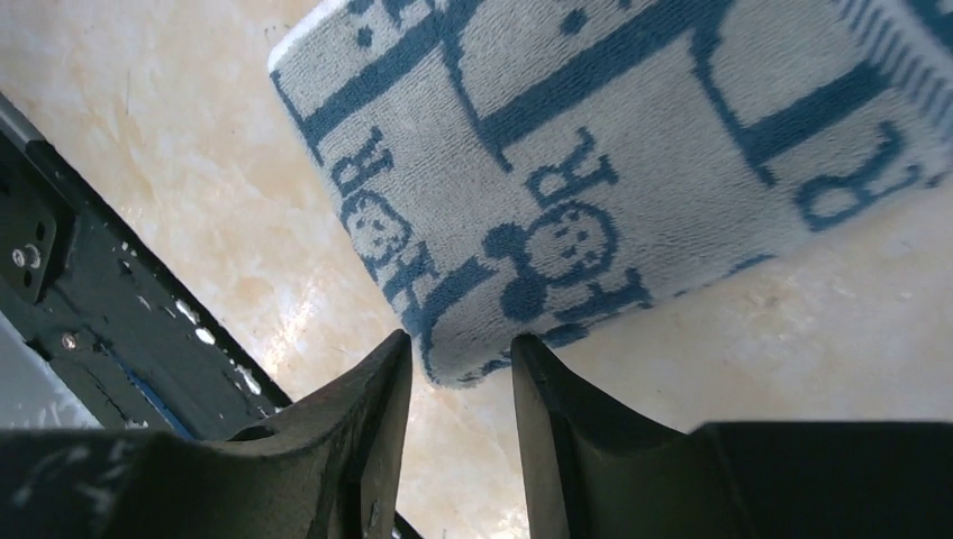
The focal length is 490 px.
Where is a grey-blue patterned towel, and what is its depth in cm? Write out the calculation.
Position in the image: (580, 152)
Edge pixels: (330, 193), (893, 193)
Apparent size = 893 − 330 = 563 px
True size ≈ 15.5 cm
Distance = focal length × true size ÷ apparent size = 490 × 15.5 ÷ 563 = 13.5 cm
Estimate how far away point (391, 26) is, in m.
0.146
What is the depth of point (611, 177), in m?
0.134
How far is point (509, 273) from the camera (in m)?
0.149
